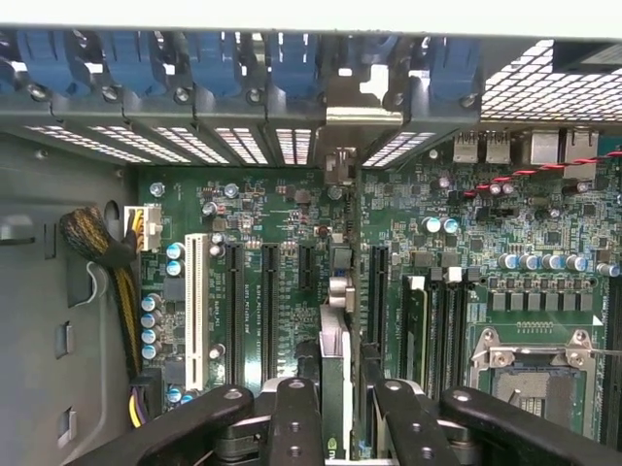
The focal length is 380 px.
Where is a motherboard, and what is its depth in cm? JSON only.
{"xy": [480, 291], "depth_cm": 22.3}
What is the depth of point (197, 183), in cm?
21.6
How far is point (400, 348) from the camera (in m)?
0.22
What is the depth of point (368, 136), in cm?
13.1
